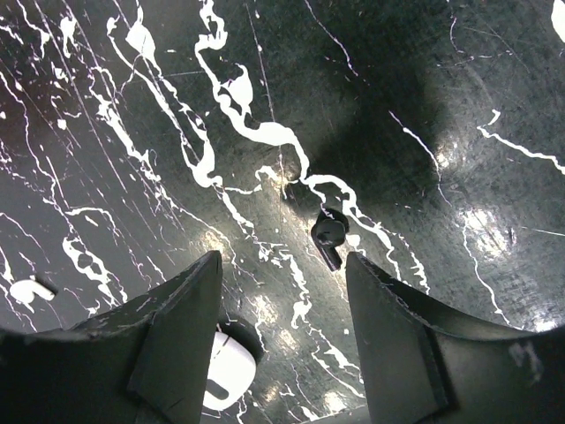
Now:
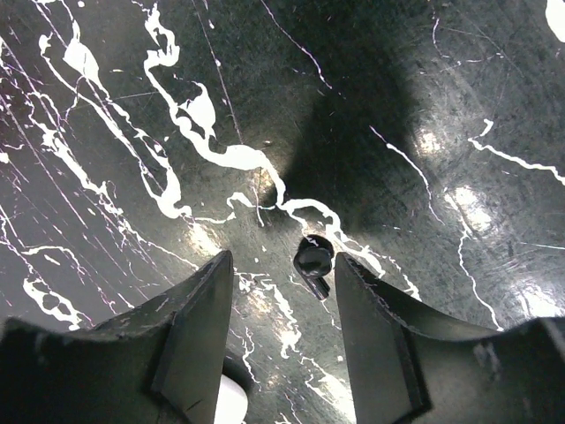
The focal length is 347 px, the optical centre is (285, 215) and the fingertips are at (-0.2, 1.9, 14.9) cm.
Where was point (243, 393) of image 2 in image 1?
[252, 360]
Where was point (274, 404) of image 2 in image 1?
[280, 374]
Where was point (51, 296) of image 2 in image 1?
[86, 255]
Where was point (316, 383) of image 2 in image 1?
[322, 355]
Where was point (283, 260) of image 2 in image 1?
[301, 232]
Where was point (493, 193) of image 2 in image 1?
[498, 178]
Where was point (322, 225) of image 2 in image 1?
[340, 200]
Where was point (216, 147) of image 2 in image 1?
[250, 124]
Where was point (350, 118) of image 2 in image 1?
[371, 103]
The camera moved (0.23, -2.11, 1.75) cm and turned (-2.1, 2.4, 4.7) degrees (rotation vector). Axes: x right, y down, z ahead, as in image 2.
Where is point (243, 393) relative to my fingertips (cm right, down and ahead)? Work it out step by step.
Same point in image 1: (252, 360)
Lens distortion: small
With the camera's turn undone = (252, 360) rotated by (2.1, -2.4, -4.7) degrees = (249, 349)
Parallax in y = 349 - 393 = -44 px
Pixels from centre = 349 - 215 = 134 px
Depth = (focal length × move down - pixels from centre × move ahead) / parallax = (347 × (-2.11) - 134 × 1.75) / (-44) = (-732.17 - 234.5) / (-44) = -966.67 / (-44) = 22.0 cm
Right of the camera = (x - centre x) × depth / focal length = (243 - 285) × 22.0 / 347 = -2.7 cm
Down from the camera = (y - centre y) × depth / focal length = (393 - 215) × 22.0 / 347 = 11.3 cm
From the fingertips = (right, down, depth) - fingertips = (-2.7, 11.3, 22.0) - (-0.2, 1.9, 14.9) = (-2.5, 9.4, 7.1) cm
Is that point where the fingertips would close? no
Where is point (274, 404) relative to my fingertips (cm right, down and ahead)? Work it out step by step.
Same point in image 1: (280, 374)
Lens distortion: small
With the camera's turn undone = (280, 374) rotated by (2.1, -2.4, -4.7) degrees = (278, 359)
Parallax in y = 359 - 404 = -45 px
Pixels from centre = 359 - 215 = 144 px
Depth = (focal length × move down - pixels from centre × move ahead) / parallax = (347 × (-2.11) - 144 × 1.75) / (-45) = (-732.17 - 252) / (-45) = -984.17 / (-45) = 21.9 cm
Right of the camera = (x - centre x) × depth / focal length = (274 - 285) × 21.9 / 347 = -0.7 cm
Down from the camera = (y - centre y) × depth / focal length = (404 - 215) × 21.9 / 347 = 11.9 cm
From the fingertips = (right, down, depth) - fingertips = (-0.7, 11.9, 21.9) - (-0.2, 1.9, 14.9) = (-0.5, 10.0, 7.0) cm
Is that point where the fingertips would close? no
